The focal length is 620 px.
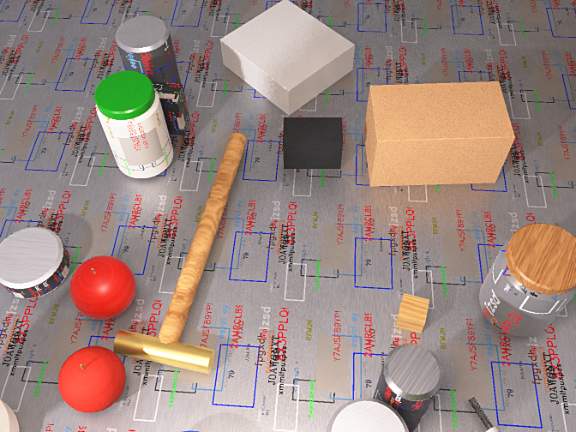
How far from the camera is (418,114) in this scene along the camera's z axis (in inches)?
30.53

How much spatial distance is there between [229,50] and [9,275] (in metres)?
0.441

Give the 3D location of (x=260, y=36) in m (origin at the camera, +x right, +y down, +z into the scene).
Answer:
(-0.041, -0.266, 0.923)

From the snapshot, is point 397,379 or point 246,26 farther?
point 246,26

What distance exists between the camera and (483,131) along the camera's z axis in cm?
75.8

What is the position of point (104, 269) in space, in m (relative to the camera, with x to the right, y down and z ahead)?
(-0.206, 0.060, 0.693)

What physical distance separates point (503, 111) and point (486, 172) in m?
0.083

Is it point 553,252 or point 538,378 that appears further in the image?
point 538,378

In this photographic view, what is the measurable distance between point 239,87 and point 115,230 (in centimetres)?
29.4

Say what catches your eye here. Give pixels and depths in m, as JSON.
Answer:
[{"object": "box", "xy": [287, 55], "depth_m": 0.900}, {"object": "bolt", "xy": [483, 416], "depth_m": 0.655}, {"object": "can", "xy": [31, 262], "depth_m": 0.736}, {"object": "jar", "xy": [533, 279], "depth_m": 0.622}]

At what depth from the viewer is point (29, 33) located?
1.013 m

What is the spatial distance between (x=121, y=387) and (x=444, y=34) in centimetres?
71.5

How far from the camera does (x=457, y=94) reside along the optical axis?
2.600ft

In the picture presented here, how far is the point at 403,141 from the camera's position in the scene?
2.474ft

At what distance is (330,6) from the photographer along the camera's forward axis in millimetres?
1034

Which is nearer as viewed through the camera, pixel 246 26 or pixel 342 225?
pixel 342 225

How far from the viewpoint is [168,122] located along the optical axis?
865mm

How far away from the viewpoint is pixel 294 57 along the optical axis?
897mm
